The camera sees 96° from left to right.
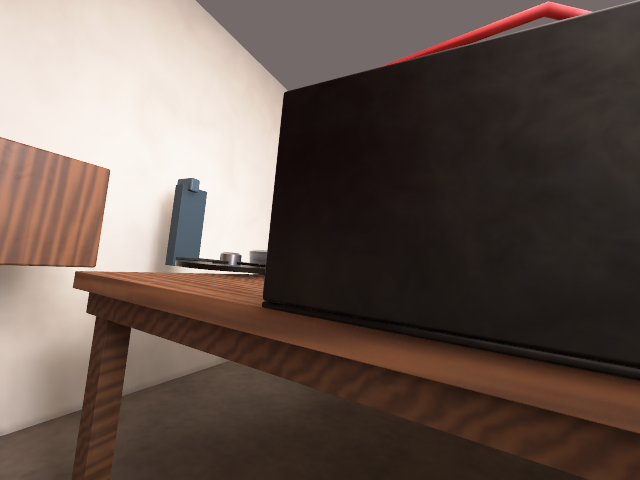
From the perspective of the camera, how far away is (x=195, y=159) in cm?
205.0

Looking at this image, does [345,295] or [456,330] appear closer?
[456,330]

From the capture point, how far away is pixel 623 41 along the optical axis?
30.6 centimetres

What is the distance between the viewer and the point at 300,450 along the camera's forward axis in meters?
1.338

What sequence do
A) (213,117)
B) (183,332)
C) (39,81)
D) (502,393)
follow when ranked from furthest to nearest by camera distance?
(213,117)
(39,81)
(183,332)
(502,393)

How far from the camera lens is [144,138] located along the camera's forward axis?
1.737 meters

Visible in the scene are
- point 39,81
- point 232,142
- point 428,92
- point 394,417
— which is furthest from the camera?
point 232,142

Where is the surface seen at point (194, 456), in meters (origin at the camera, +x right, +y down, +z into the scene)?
(-0.536, 0.925, 1.236)

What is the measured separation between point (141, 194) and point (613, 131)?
1.993m

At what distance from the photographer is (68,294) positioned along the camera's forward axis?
1.444 m

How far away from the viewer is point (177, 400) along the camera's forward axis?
1.688 m

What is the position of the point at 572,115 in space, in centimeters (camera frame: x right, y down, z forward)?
(27.9, -13.7, 31.9)

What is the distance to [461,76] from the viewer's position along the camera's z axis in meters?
0.380

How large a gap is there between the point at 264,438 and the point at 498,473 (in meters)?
1.080

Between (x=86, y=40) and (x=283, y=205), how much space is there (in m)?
1.765

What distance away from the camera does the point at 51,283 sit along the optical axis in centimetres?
138.5

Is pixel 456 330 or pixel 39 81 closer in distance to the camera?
pixel 456 330

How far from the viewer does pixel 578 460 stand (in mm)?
314

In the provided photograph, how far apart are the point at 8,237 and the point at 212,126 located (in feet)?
5.187

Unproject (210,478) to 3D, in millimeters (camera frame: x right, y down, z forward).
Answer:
(-425, 926, 1123)

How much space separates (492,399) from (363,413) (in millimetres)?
1610

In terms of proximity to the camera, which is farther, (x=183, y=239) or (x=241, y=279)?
(x=183, y=239)

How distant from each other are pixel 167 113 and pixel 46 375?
1569 mm
